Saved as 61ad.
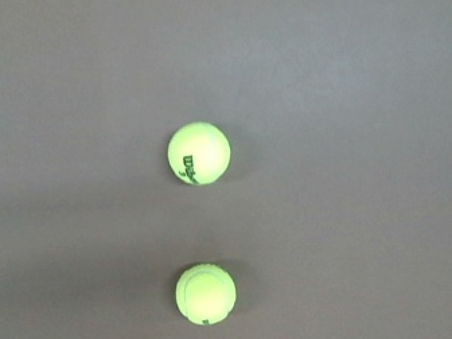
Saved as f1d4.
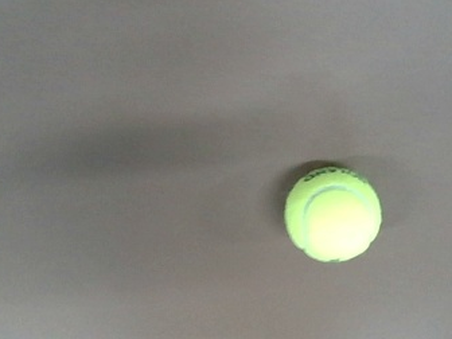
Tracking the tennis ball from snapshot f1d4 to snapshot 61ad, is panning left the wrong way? no
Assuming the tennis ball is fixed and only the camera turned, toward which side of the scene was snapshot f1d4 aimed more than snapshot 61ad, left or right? left
